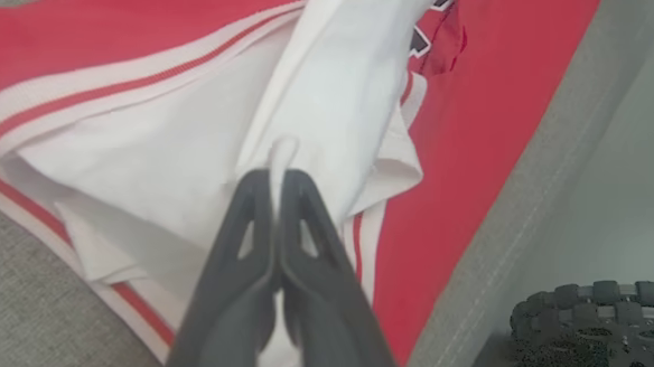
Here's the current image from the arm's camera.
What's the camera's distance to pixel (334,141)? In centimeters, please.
Looks like 13.6 cm.

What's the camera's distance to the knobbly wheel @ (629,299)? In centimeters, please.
Looks like 46.8 cm.

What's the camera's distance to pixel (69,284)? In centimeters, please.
Looks like 15.9 cm.

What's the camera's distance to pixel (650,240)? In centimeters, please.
Looks like 71.0 cm.

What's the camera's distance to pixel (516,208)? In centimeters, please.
Looks like 26.4 cm.

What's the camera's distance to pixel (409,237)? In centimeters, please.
Looks like 21.8 cm.

